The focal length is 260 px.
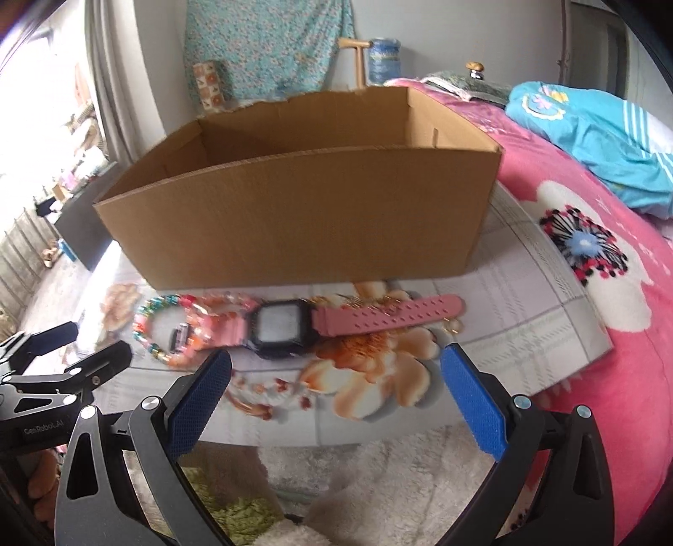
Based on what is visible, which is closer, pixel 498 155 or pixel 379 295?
pixel 498 155

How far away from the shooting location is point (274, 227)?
0.16m

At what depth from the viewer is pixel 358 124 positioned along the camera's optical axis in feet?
1.02

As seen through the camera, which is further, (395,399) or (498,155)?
(395,399)

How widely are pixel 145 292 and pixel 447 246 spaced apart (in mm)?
285

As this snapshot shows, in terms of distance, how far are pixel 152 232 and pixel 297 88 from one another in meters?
2.03

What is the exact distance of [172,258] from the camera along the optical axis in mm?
186

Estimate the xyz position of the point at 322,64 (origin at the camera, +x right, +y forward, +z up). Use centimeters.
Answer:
(-7.8, 144.5, 159.7)

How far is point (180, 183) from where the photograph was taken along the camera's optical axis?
13.2cm

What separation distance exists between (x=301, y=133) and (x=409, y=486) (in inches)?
16.16

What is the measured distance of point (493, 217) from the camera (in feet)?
0.72

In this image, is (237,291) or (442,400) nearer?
(442,400)

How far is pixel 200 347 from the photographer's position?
6.64 inches

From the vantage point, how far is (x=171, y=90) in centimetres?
117.8

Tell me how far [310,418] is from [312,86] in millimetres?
2131

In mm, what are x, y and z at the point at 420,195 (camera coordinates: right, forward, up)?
(50, 137, 47)

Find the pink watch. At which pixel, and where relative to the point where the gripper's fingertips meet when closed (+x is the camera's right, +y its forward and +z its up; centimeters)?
(286, 323), offset (-3.3, 4.1, 0.6)

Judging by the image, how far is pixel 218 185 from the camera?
5.37 inches
